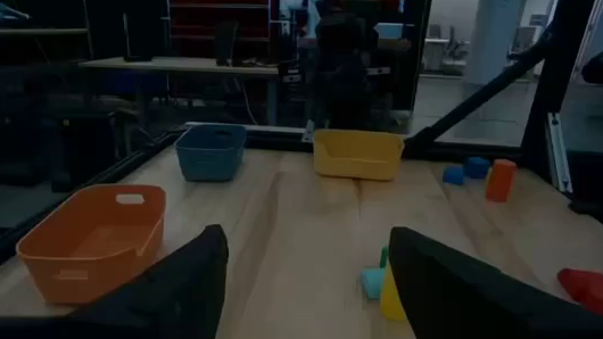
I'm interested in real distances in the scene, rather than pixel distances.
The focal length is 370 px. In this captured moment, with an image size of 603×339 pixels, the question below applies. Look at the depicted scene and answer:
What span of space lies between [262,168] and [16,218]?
79.17 inches

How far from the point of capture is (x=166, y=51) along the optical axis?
126.83 inches

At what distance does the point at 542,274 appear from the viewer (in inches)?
15.88

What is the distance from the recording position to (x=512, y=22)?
11.974 ft

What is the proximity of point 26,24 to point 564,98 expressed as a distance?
393.4 cm

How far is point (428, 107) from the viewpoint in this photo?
3176mm

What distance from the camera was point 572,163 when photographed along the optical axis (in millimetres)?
705

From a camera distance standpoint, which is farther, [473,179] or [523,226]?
[473,179]

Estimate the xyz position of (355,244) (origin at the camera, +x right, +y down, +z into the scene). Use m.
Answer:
(0.064, 0.089, 0.442)

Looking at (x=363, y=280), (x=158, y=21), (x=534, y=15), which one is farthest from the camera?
(x=534, y=15)

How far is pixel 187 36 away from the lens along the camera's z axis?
315.9 cm

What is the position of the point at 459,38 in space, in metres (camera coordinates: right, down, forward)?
(1.557, -1.301, 3.776)

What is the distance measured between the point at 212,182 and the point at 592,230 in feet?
1.776

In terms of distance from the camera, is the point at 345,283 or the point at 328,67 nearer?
the point at 345,283

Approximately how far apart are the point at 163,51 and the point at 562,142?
3.216m

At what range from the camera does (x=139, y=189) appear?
427 mm

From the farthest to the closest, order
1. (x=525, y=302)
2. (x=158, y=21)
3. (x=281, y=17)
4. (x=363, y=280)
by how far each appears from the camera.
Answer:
(x=158, y=21) → (x=281, y=17) → (x=363, y=280) → (x=525, y=302)

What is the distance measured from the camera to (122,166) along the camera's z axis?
0.599m

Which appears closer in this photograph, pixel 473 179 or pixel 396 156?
pixel 396 156

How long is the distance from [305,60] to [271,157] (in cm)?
21.5

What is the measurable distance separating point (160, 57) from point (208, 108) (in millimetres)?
679

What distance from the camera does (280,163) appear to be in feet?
2.256

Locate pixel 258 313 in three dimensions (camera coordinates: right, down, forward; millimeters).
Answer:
(-39, 130, 327)
